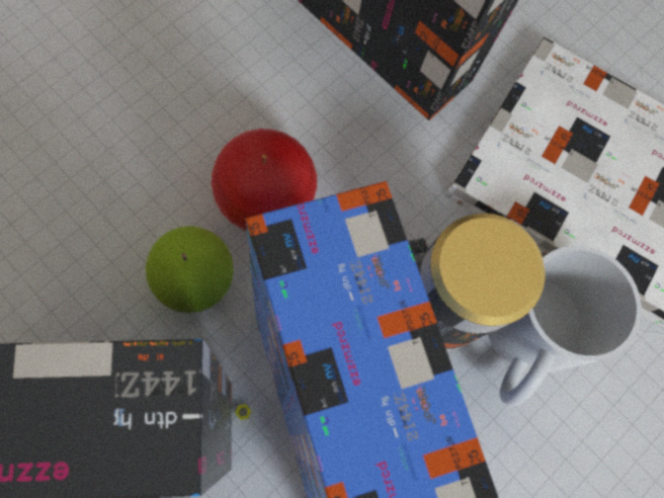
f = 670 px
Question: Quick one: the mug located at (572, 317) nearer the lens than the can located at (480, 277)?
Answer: no

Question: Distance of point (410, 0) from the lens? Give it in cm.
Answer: 44.4 centimetres

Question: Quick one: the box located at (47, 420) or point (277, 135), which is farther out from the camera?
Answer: point (277, 135)

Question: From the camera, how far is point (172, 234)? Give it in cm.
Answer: 44.2 centimetres

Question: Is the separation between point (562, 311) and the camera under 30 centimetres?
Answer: no

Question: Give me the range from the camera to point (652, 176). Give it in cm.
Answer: 51.5 centimetres

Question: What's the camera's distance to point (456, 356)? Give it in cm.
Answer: 48.6 centimetres

